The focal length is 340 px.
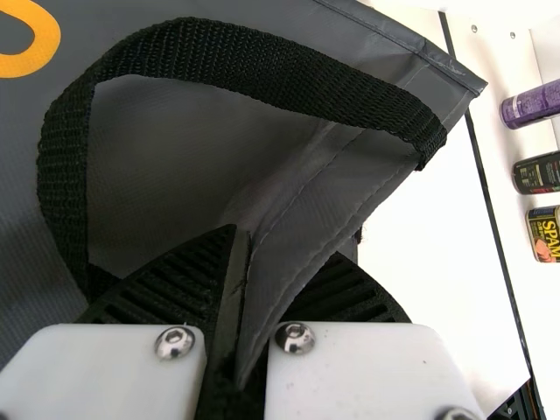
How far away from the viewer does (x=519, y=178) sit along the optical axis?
0.569 metres

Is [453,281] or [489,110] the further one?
[489,110]

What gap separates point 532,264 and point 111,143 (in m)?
0.670

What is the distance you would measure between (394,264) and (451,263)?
11.3 centimetres

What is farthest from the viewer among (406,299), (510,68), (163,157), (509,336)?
(510,68)

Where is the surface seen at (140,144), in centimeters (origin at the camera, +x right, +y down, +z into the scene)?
(-7.1, -3.1, 17.4)

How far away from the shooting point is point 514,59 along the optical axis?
63.2cm

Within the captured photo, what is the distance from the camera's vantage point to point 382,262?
40.4 centimetres

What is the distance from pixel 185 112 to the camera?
18.6 cm

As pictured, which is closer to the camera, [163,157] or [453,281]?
[163,157]

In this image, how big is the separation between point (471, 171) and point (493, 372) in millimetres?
295

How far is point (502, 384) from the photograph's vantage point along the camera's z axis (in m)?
0.493

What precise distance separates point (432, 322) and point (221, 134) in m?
0.382

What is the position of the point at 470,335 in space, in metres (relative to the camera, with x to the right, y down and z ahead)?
(0.264, 0.182, 0.469)

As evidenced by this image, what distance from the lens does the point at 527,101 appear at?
0.549 metres

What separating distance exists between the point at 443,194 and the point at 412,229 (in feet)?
0.278

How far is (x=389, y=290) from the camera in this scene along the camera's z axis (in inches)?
15.92

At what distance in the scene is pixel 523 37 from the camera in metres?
0.663

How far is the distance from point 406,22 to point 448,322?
420 millimetres

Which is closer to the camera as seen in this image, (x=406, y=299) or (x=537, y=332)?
(x=406, y=299)

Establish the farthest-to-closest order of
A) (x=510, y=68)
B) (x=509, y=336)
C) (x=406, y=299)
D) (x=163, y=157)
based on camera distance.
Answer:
1. (x=510, y=68)
2. (x=509, y=336)
3. (x=406, y=299)
4. (x=163, y=157)

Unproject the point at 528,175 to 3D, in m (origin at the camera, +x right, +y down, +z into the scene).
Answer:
(0.407, -0.048, 0.552)

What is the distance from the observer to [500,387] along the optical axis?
490 millimetres
